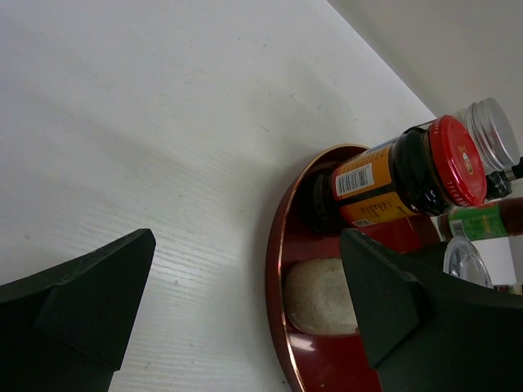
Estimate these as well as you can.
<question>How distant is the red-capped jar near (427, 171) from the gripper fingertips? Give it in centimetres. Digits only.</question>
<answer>13.5</answer>
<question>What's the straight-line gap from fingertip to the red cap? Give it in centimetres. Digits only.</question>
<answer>15.3</answer>
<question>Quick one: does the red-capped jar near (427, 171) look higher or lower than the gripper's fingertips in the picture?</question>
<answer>higher</answer>
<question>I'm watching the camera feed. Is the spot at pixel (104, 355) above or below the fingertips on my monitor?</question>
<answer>below</answer>
